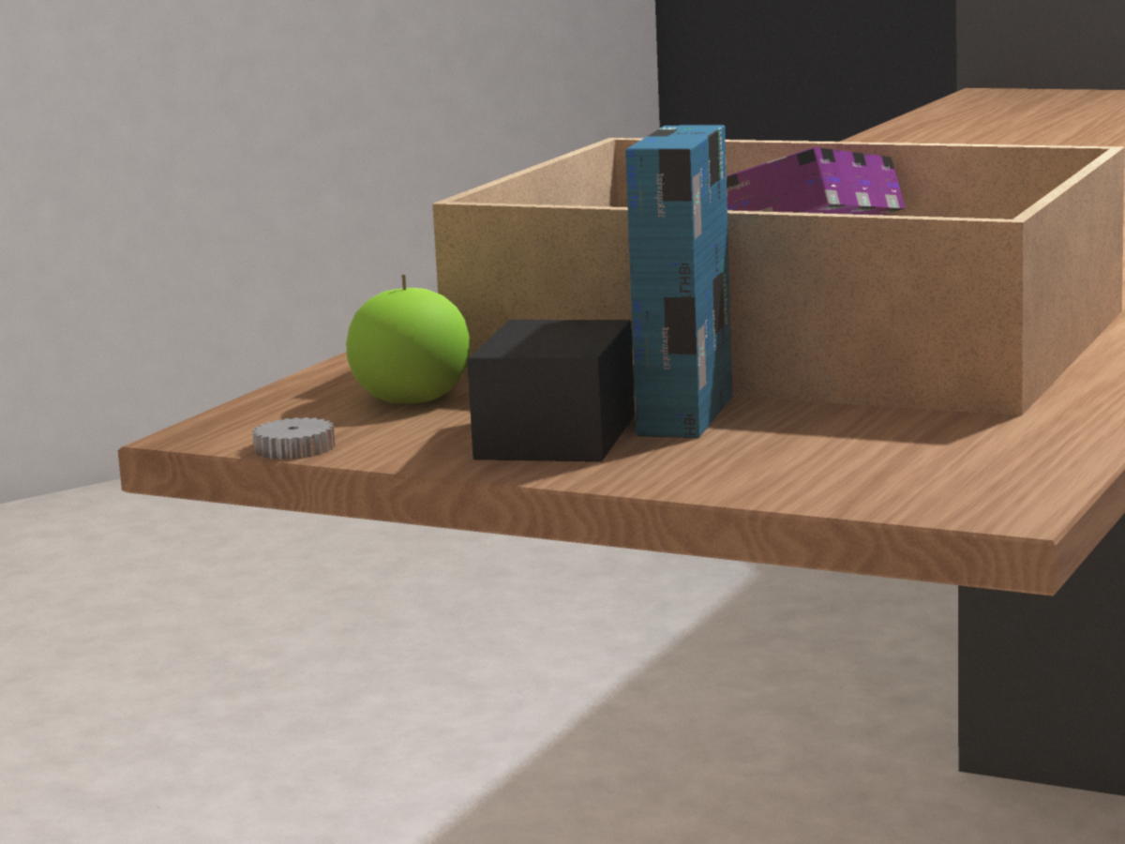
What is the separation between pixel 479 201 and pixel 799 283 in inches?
10.14

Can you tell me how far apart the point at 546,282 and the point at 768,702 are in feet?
6.637

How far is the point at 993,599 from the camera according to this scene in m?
3.116

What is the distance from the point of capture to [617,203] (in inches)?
71.99

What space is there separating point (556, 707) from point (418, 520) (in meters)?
2.162

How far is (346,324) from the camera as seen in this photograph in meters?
5.047

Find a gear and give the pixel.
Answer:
(293, 438)

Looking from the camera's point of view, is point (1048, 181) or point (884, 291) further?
point (1048, 181)

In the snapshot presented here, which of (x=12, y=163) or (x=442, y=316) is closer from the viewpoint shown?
(x=442, y=316)

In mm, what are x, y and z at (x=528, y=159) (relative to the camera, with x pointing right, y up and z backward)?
(-77, 587, -5225)

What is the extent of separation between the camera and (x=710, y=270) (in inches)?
56.30

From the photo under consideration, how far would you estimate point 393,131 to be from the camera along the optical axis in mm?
5020

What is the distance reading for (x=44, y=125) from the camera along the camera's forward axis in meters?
4.584

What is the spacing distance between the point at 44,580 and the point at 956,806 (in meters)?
1.835

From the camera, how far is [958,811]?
3.079m

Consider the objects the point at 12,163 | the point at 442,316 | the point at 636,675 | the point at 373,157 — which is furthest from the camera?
the point at 373,157

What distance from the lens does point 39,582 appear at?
4.185 meters

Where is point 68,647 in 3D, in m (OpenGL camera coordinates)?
(-0.814, -0.372, -3.850)
